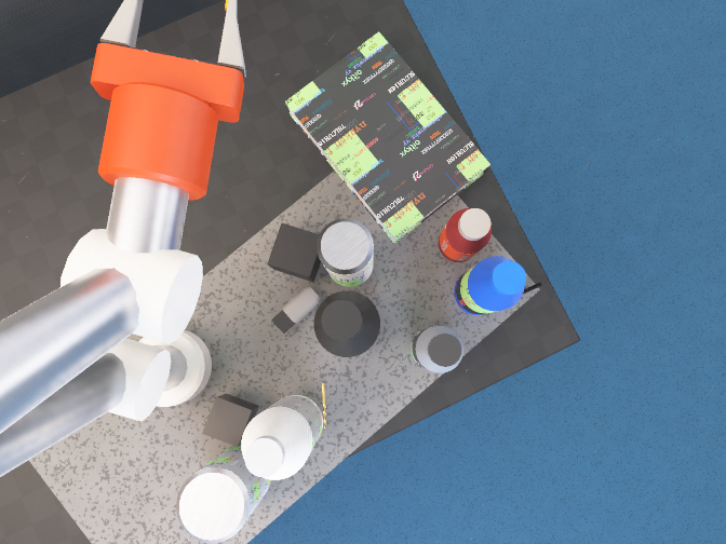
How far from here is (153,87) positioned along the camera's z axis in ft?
1.24

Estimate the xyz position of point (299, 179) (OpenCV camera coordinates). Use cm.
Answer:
(-7.4, -10.9, 67.3)

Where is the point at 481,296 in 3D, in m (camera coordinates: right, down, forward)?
(0.112, 0.023, 0.536)

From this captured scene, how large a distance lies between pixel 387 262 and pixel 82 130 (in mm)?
394

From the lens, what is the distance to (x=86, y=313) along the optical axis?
33.4 centimetres

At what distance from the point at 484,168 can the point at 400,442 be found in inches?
37.52

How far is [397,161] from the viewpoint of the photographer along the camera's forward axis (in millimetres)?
640

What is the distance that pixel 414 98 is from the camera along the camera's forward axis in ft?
2.13

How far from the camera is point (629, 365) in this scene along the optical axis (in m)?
1.43

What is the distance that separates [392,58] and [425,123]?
3.36 inches

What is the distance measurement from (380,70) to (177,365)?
0.39 m

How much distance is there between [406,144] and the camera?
2.106 feet

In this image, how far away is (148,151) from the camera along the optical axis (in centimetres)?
37.3

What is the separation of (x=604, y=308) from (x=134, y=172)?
4.380 ft

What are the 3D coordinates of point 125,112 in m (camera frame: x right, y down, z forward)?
(-0.155, -0.104, 0.377)

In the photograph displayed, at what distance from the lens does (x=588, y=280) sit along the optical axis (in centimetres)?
146.1

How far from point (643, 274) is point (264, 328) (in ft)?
3.83

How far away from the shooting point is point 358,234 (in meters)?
0.53
